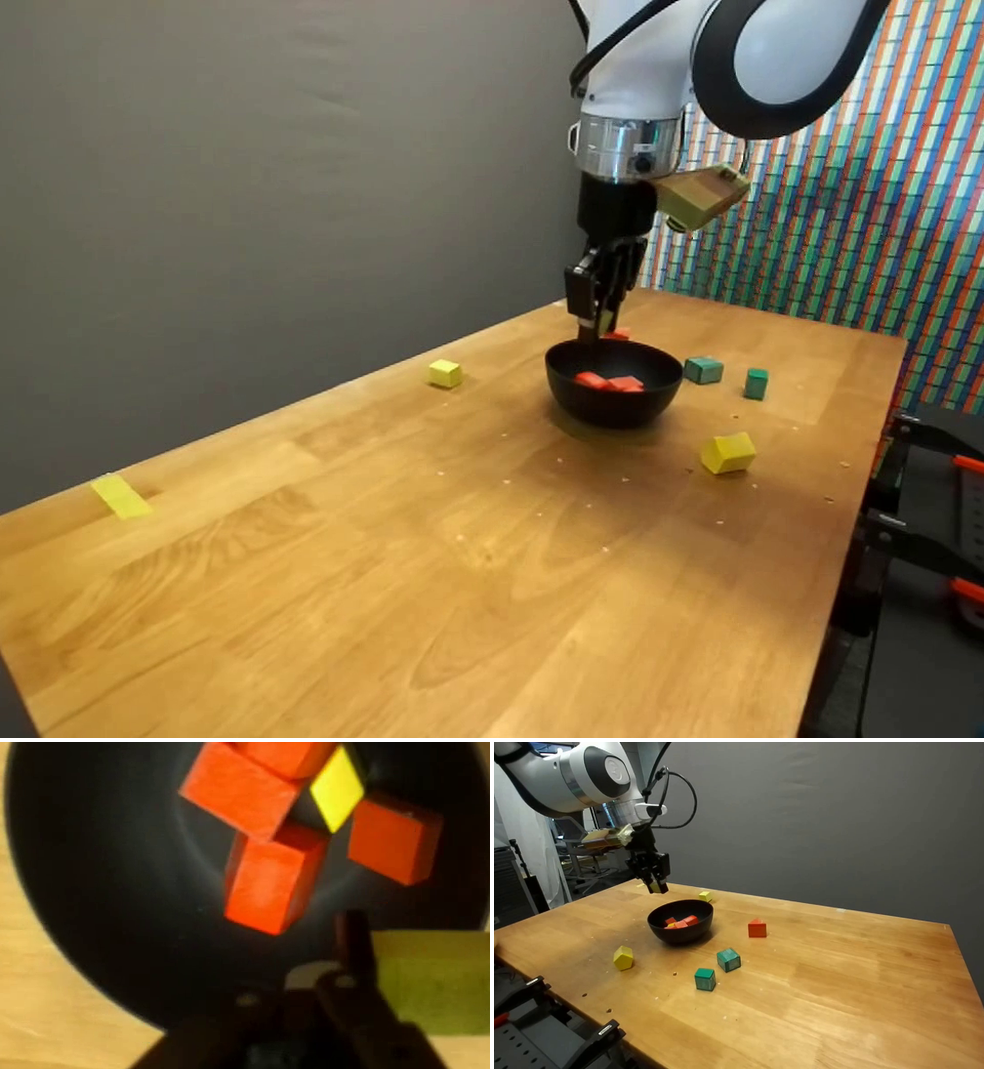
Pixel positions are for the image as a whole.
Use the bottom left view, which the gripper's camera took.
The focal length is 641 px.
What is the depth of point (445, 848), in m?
0.25
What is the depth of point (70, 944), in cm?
24.8
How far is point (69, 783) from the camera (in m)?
0.24
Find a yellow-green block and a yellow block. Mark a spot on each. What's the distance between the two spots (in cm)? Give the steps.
Yellow-green block: at (455, 986), depth ≈ 14.7 cm
Yellow block: at (339, 790), depth ≈ 24.0 cm
Gap in the image plane ≈ 6.6 cm
Depth gap = 24.0 - 14.7 = 9.3 cm
Total distance = sqrt(gap in the image plane^2 + depth gap^2) = sqrt(6.6^2 + 9.3^2) = 11.4 cm
